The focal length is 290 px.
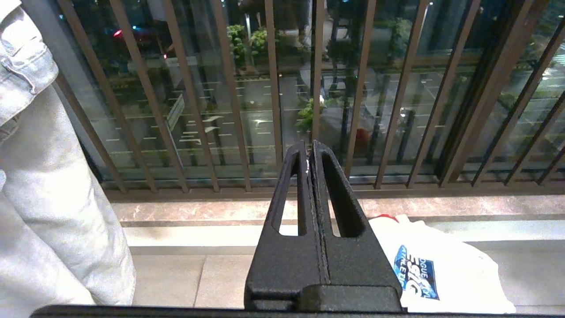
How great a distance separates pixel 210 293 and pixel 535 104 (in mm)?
1358

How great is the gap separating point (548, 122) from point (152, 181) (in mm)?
1409

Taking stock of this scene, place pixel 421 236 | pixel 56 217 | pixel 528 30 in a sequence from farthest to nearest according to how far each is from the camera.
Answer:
1. pixel 421 236
2. pixel 528 30
3. pixel 56 217

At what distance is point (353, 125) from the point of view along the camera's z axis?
0.960m

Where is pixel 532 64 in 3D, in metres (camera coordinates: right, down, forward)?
(0.734, -0.282, 0.835)

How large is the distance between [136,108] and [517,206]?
1438 mm

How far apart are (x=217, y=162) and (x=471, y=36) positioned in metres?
0.900

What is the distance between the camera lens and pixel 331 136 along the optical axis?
3.299 ft

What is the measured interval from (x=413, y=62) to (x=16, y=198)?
95.3cm

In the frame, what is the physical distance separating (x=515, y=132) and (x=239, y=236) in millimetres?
1111

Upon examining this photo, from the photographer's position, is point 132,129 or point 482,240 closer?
point 132,129

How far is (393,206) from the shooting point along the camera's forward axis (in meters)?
1.135

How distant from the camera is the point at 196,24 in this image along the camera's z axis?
2.484 feet

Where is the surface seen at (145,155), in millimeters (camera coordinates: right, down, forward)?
(-514, -22, 1095)

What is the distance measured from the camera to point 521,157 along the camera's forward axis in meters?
1.033

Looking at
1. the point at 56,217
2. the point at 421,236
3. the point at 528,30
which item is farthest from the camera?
the point at 421,236

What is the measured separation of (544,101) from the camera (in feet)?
2.972

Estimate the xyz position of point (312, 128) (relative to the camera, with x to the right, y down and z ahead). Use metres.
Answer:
(0.103, -0.110, 0.955)

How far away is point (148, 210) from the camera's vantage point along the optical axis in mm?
1176

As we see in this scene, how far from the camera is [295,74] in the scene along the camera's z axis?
85.2cm

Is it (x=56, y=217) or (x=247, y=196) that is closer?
(x=56, y=217)

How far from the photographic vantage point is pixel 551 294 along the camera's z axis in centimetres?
113.5

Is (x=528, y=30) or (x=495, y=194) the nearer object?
(x=528, y=30)
